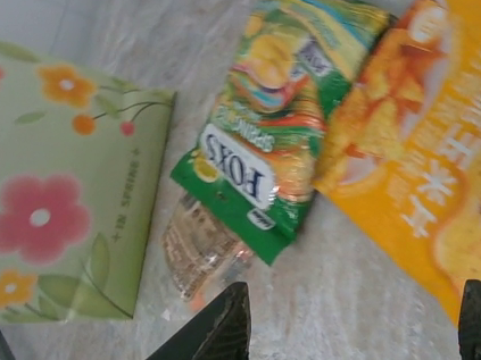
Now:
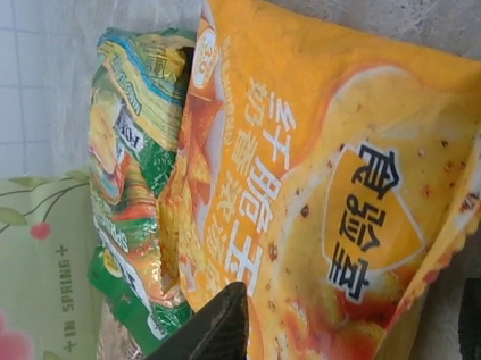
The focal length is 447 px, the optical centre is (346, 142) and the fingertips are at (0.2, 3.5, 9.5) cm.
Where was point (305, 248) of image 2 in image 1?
out of view
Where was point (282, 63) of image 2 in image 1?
out of view
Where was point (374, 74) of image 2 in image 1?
out of view
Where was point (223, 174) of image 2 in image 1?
[441, 96]
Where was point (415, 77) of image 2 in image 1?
out of view
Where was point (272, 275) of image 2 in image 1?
out of view
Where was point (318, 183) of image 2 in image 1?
out of view
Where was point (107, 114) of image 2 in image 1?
[287, 44]
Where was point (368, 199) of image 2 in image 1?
out of view
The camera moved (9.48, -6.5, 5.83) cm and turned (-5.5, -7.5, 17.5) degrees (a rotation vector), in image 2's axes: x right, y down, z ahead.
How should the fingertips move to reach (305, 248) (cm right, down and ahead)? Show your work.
Match in image 1: out of view, so can't triangulate
Estimated depth: about 10.1 cm
Right of the camera = (x - centre x) * depth / focal length = (305 - 346) * 10.1 / 447 = -0.9 cm
Down from the camera = (y - centre y) * depth / focal length = (248 - 142) * 10.1 / 447 = 2.4 cm
Offset = (right, down, depth) - fingertips = (-0.9, 2.4, 10.1) - (0.2, 3.5, 9.5) = (-1.1, -1.1, 0.6) cm
Would the fingertips close on that exact spot? maybe
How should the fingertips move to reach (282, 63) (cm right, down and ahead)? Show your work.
Match in image 1: out of view, so can't triangulate
Estimated depth: about 11.2 cm
Right of the camera = (x - centre x) * depth / focal length = (282 - 346) * 11.2 / 447 = -1.6 cm
Down from the camera = (y - centre y) * depth / focal length = (63 - 142) * 11.2 / 447 = -2.0 cm
Offset = (right, down, depth) - fingertips = (-1.6, -2.0, 11.2) - (0.2, 3.5, 9.5) = (-1.8, -5.5, 1.7) cm
Would the fingertips close on that exact spot? no
